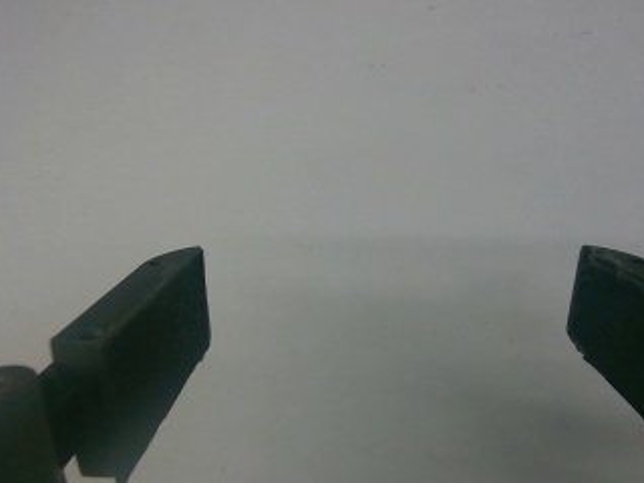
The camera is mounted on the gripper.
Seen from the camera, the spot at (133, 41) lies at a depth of 28.7 centimeters.
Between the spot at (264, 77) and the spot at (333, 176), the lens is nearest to the spot at (333, 176).
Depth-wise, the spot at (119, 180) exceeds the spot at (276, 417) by 7.7 centimeters.
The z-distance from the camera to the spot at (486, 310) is 14.3 centimeters.
